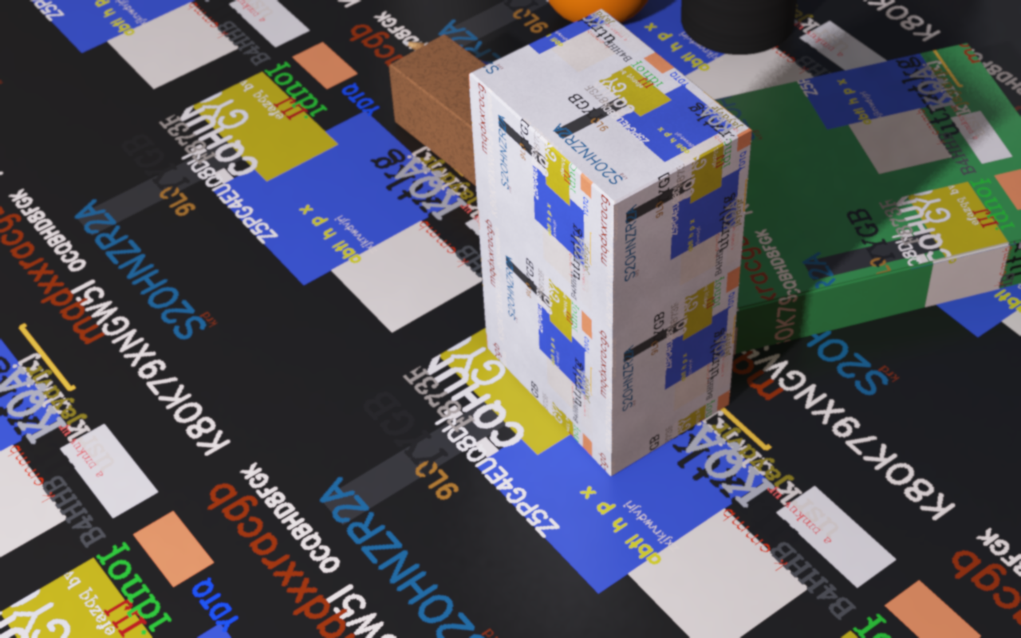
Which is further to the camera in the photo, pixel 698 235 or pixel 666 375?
pixel 666 375

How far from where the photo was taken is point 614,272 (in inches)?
26.47

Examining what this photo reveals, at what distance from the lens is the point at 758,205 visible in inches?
32.58

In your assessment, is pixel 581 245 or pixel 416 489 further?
pixel 416 489

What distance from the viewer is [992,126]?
857 mm

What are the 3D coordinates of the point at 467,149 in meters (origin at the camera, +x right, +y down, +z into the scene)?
(-0.021, -0.081, 0.872)

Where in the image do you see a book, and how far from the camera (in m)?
[876, 194], 0.829 m

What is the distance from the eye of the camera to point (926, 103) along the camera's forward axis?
34.24 inches

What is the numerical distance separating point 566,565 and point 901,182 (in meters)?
0.246

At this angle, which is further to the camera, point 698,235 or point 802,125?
point 802,125

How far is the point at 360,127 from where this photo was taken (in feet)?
3.008

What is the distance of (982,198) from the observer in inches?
32.50

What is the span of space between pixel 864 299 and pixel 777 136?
9.8 centimetres

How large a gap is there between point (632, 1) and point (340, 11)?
160 mm

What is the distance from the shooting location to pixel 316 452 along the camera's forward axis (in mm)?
779

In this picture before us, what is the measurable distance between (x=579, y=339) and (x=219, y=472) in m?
0.168

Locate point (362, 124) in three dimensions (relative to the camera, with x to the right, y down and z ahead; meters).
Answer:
(-0.074, -0.098, 0.918)

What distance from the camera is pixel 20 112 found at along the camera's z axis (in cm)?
93.3
